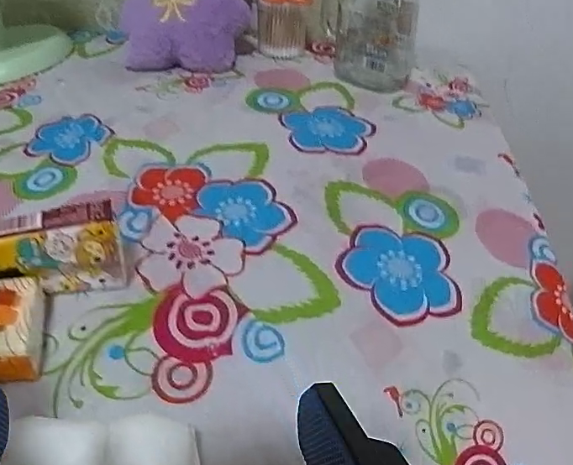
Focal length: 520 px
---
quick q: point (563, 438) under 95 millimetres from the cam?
no

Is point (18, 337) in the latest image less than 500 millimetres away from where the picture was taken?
yes

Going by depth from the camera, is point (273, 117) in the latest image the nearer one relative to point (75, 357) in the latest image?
no

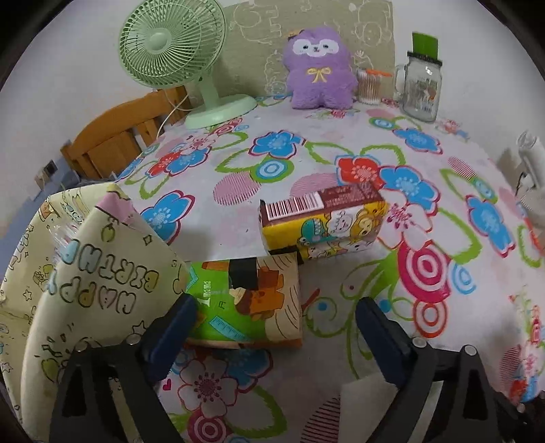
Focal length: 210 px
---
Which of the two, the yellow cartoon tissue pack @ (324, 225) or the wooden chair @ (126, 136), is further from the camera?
wooden chair

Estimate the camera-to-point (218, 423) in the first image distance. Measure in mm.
225

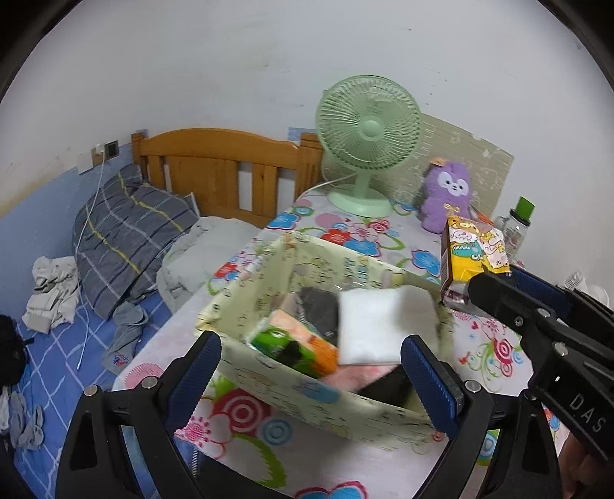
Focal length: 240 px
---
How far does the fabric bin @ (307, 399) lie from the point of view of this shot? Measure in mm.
148

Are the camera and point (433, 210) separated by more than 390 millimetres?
yes

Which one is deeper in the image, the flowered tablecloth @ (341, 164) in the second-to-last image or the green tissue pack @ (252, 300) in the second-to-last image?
flowered tablecloth

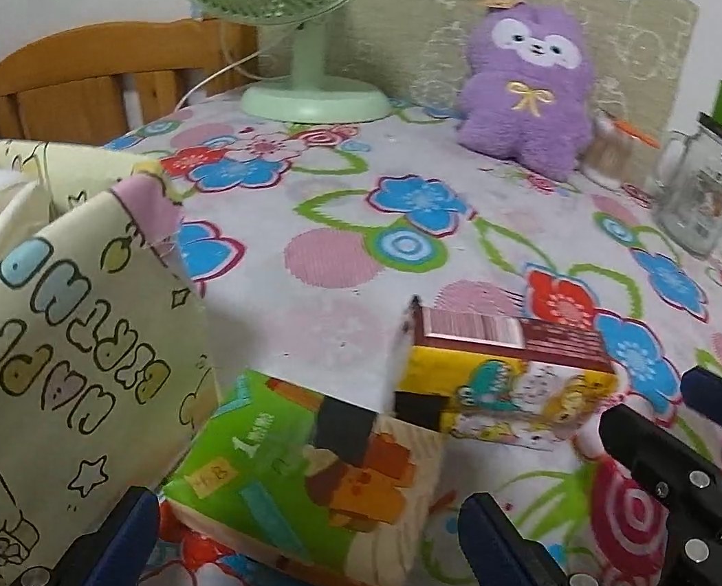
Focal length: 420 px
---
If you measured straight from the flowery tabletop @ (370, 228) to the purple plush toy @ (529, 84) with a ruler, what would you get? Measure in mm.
253

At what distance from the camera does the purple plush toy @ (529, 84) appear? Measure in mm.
355

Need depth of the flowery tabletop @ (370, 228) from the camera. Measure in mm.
256

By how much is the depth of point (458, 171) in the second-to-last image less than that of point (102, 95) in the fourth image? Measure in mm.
133

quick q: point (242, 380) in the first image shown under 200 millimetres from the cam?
no

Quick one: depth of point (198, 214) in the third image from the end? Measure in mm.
199

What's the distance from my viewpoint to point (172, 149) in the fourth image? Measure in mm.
341

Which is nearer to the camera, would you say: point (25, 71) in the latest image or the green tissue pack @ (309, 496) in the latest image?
green tissue pack @ (309, 496) in the latest image

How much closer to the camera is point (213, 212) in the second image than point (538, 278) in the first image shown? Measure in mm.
127

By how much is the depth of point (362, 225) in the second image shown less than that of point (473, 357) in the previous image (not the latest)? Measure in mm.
146

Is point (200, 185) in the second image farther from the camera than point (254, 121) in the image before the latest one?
no

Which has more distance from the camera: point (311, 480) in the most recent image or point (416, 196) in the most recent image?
point (416, 196) in the most recent image

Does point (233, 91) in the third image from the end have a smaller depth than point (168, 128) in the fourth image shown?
no

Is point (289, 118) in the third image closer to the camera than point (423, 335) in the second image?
no

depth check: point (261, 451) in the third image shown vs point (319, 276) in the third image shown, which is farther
point (319, 276) in the third image shown

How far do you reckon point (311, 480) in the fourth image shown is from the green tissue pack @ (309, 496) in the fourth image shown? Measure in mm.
5

